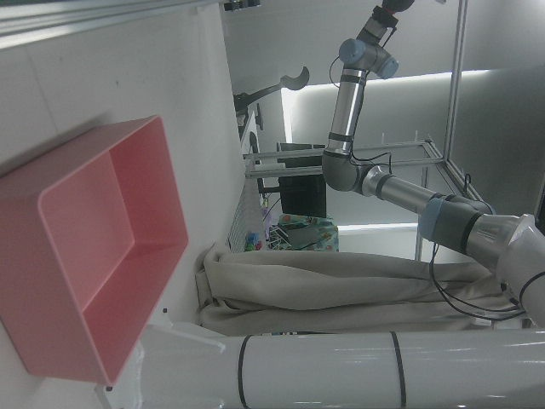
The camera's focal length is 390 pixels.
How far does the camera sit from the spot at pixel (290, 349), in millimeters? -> around 667 millimeters
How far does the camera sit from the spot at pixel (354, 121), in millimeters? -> around 1270 millimeters
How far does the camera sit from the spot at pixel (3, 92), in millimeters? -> around 435 millimeters
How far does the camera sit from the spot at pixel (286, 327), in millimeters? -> around 1027 millimeters
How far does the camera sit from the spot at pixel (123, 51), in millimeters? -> around 723 millimeters
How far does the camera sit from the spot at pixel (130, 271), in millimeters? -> around 641 millimeters
